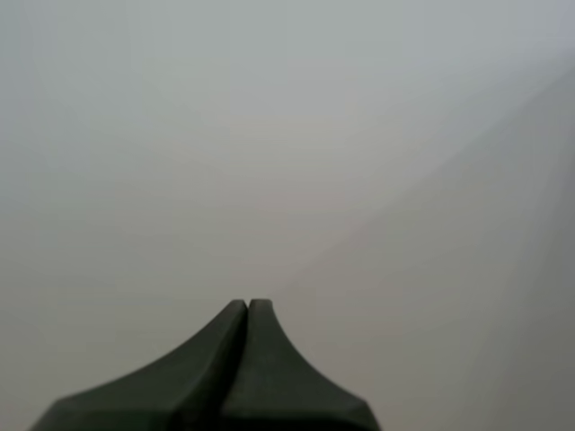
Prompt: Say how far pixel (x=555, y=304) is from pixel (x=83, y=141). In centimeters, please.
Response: roughly 60.2 cm

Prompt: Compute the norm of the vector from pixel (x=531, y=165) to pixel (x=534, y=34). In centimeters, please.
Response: roughly 15.1 cm

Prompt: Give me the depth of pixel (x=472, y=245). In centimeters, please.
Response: roughly 42.4 cm

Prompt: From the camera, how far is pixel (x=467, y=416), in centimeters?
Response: roughly 42.8 cm

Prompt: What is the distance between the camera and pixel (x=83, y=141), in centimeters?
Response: roughly 40.4 cm

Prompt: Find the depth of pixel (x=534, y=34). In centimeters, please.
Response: roughly 40.0 cm

